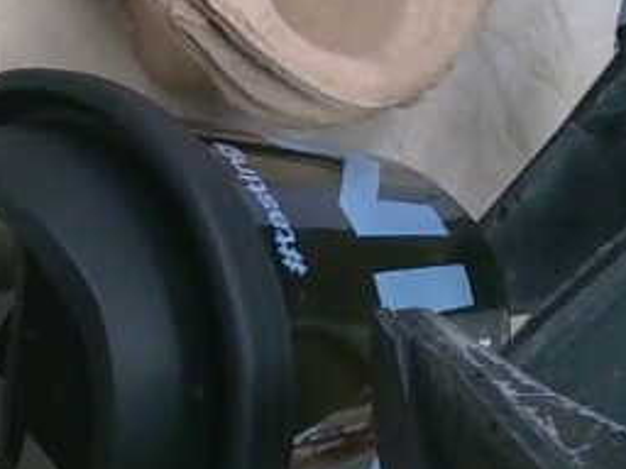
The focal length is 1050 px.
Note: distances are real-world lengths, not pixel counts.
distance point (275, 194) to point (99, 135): 3 cm
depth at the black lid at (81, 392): 13 cm
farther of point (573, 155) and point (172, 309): point (573, 155)
